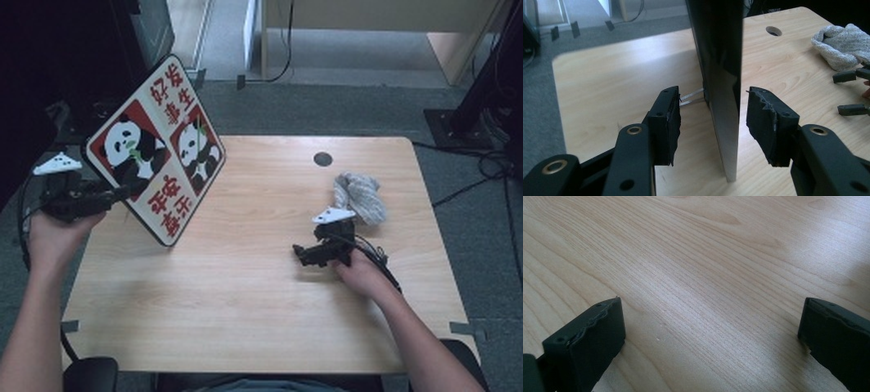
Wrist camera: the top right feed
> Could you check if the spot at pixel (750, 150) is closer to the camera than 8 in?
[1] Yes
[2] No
2
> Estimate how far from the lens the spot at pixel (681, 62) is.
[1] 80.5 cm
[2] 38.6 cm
2
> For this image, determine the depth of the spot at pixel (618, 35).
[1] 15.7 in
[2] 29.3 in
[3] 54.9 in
3
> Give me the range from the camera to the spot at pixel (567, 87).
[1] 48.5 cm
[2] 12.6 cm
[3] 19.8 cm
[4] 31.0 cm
4
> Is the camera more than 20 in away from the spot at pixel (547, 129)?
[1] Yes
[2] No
1
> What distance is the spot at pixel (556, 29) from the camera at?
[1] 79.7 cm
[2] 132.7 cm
2
